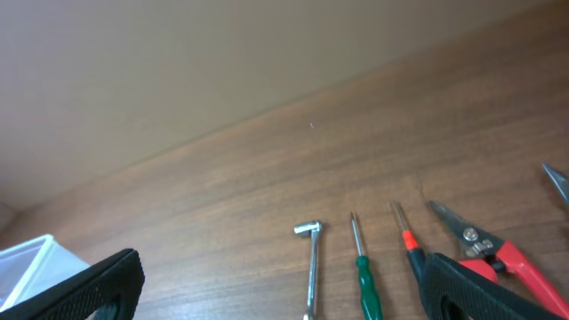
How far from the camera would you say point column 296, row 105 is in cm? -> 61.6 centimetres
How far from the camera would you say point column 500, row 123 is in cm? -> 37.1 centimetres
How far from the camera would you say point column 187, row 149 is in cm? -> 68.9 centimetres
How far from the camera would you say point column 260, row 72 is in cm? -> 59.2 centimetres
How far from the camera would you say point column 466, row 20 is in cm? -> 51.8 centimetres
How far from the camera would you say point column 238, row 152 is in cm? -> 58.6 centimetres
